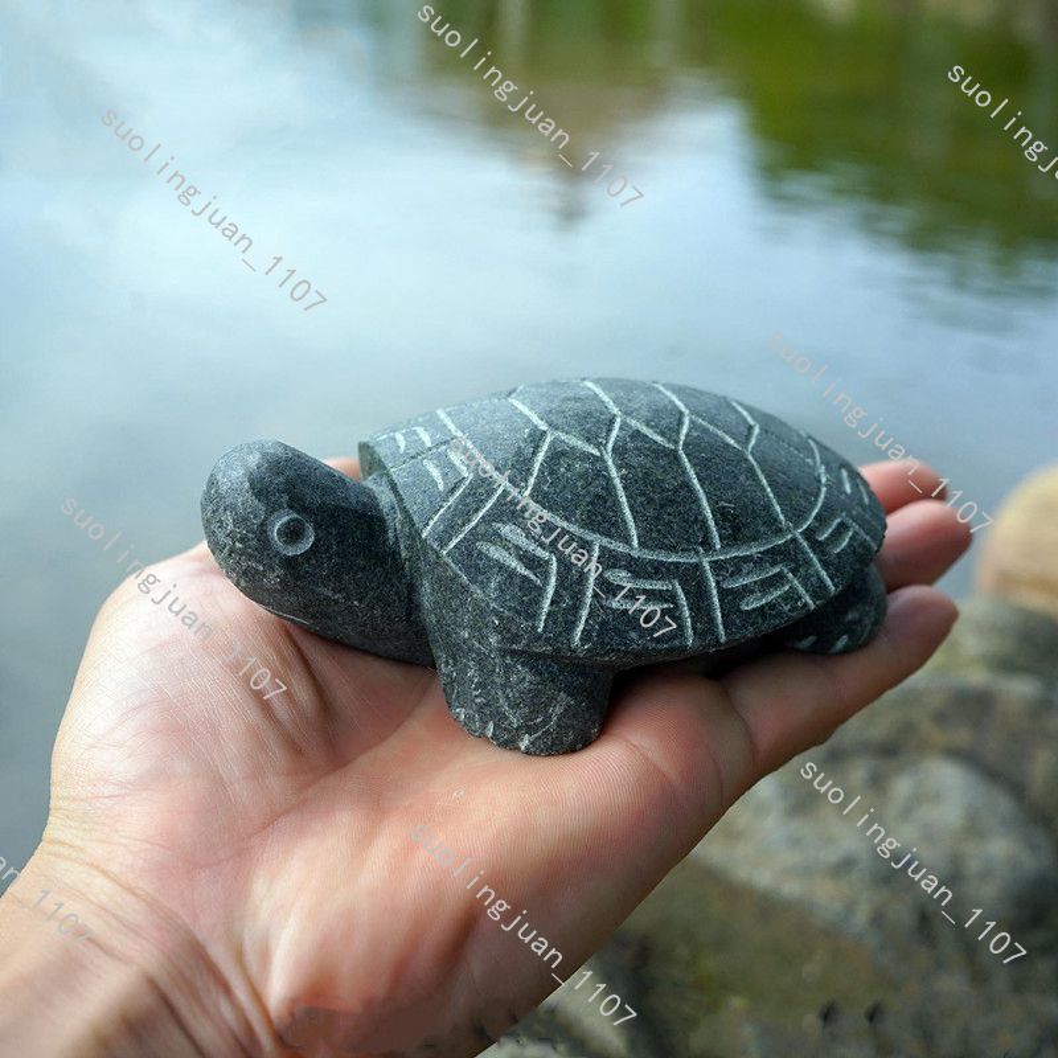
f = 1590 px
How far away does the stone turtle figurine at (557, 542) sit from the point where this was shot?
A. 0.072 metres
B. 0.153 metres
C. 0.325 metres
C
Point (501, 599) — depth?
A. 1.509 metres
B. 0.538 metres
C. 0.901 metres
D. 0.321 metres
D
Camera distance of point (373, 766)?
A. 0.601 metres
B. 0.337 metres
B
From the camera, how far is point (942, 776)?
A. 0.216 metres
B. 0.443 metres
B
